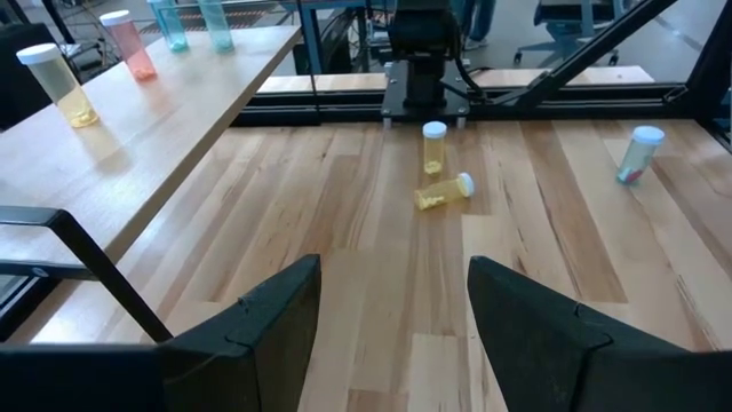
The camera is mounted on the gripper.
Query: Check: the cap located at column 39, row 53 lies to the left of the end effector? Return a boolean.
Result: true
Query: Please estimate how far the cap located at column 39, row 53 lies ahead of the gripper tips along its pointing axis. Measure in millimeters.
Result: 200 mm
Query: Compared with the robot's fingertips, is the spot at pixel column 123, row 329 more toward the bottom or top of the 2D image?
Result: bottom
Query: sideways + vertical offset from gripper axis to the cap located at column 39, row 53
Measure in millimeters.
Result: 256 mm left / 71 mm up
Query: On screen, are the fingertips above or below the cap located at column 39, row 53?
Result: below
